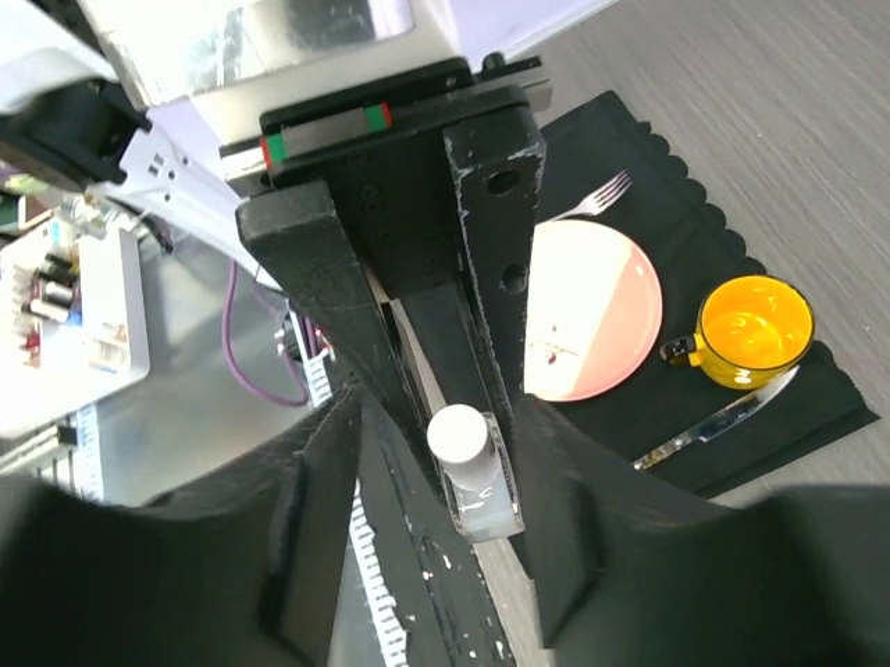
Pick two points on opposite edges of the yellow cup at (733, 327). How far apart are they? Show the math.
Actual size ≈ 8.6 cm
Edges: (704, 301), (783, 372)
Apparent size = √((783 - 704)² + (372 - 301)²) = 106 px
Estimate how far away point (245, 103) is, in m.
0.12
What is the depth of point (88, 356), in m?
0.75
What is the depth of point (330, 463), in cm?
10.6
